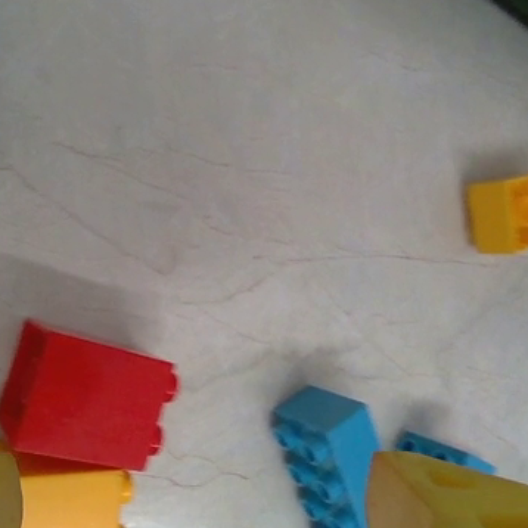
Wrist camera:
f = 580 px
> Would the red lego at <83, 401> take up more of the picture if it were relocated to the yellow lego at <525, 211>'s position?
no
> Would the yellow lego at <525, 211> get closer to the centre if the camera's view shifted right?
yes
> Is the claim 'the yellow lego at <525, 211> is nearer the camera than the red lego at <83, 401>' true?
no
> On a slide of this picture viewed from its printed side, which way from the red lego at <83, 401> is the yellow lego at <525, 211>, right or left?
right
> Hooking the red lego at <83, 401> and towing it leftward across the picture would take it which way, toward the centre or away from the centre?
away from the centre
